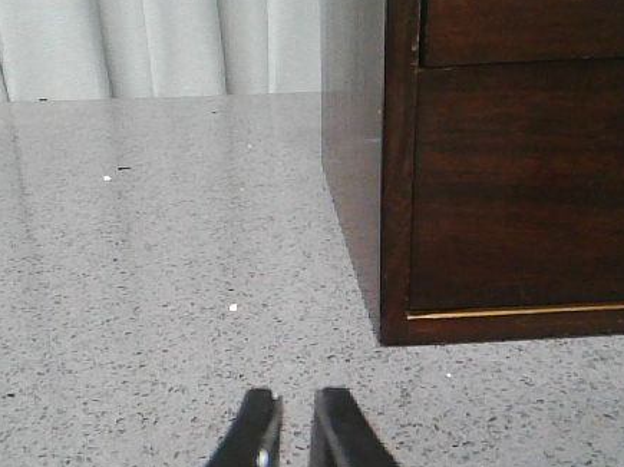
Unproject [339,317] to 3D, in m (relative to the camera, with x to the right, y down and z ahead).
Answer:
(0.012, 0.038, 0.321)

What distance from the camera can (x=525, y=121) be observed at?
0.856 ft

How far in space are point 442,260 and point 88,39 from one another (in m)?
0.568

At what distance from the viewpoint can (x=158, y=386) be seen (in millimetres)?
277

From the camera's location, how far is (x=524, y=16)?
24.6 centimetres

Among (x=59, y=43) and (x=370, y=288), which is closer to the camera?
(x=370, y=288)

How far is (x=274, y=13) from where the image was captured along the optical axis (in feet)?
2.431

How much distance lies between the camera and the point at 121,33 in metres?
0.739

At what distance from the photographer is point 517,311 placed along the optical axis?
0.293 metres

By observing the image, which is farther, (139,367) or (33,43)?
(33,43)

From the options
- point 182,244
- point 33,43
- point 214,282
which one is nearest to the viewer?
point 214,282

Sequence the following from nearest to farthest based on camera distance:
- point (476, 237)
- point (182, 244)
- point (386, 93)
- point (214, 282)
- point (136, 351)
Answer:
point (386, 93)
point (476, 237)
point (136, 351)
point (214, 282)
point (182, 244)

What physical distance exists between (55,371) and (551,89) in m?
0.222

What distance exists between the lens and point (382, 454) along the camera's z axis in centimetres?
9.1

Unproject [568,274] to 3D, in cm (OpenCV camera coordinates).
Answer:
(10.3, 1.6, 28.8)

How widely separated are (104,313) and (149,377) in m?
0.062

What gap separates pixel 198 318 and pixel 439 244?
0.118 m

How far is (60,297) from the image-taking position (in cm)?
34.8

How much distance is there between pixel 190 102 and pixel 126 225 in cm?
32.9

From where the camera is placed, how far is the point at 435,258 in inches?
11.11

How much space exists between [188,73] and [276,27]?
0.105 meters

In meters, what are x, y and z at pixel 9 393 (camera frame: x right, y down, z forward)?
(-0.119, 0.063, 0.276)

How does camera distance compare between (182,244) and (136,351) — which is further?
(182,244)
